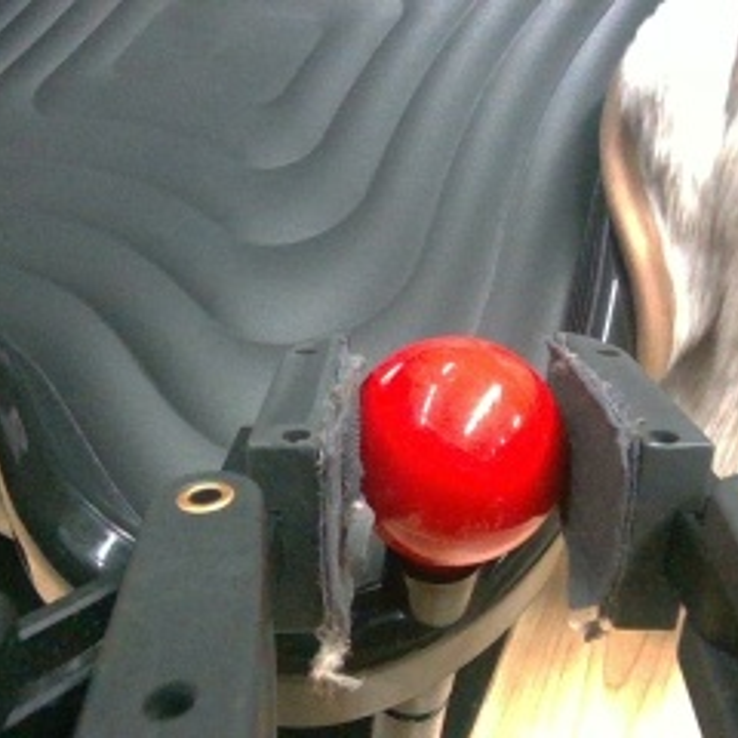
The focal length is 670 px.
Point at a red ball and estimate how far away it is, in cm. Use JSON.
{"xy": [459, 453], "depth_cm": 9.0}
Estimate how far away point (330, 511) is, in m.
0.078
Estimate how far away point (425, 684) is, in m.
0.127
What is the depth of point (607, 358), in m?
0.099
